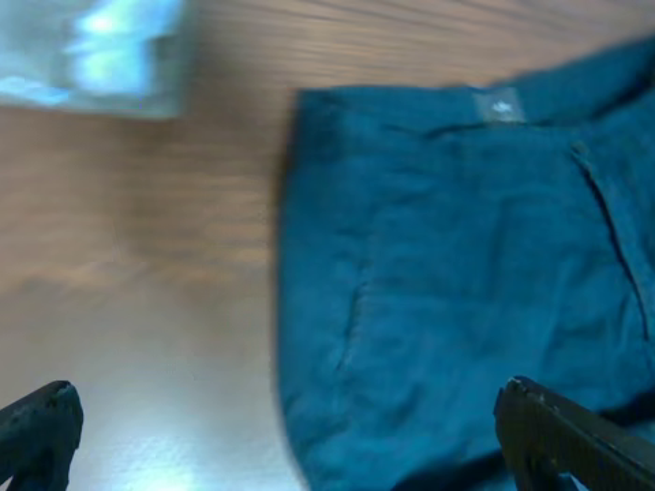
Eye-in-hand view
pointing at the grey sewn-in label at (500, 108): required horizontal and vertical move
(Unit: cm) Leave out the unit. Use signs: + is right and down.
(+16.9, -1.6)
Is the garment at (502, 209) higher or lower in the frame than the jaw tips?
higher
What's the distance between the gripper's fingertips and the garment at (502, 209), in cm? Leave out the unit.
29.9
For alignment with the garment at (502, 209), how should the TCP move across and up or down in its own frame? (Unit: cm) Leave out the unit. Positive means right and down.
(+16.3, +5.1)
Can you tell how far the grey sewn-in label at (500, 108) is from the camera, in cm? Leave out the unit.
35.4
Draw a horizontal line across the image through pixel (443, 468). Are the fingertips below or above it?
above
